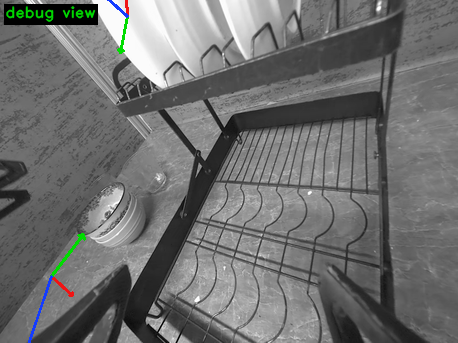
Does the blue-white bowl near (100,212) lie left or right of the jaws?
left
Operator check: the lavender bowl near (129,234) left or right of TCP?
left
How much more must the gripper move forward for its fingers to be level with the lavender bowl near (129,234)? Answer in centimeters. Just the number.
24.2
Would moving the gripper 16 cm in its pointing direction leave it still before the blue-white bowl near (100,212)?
yes
